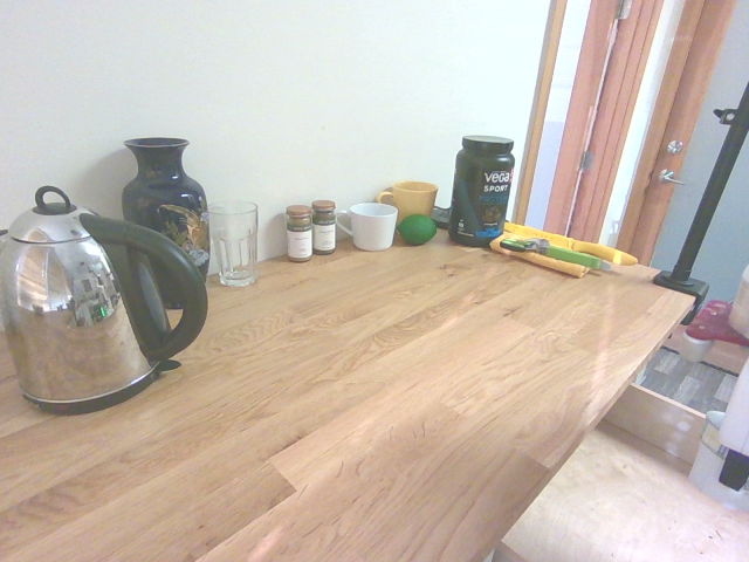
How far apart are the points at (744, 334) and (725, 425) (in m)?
0.086
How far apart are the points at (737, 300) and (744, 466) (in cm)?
17.4
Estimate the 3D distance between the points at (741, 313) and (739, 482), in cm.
19.0
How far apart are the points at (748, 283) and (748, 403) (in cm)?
10.7
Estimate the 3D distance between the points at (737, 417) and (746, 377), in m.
0.033
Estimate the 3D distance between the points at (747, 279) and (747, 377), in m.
0.093
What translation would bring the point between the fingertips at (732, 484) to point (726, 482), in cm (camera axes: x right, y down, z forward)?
-0.9, -0.3, -0.3
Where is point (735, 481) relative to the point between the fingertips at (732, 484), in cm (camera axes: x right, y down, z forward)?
-0.5, -0.8, -1.1
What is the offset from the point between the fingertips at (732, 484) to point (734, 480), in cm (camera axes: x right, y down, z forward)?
-0.6, -0.9, -1.1
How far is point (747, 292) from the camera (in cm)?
40.6
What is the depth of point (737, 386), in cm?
37.0
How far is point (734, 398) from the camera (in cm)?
37.1
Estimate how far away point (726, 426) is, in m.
0.377
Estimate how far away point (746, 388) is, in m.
0.366
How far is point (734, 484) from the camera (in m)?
0.467
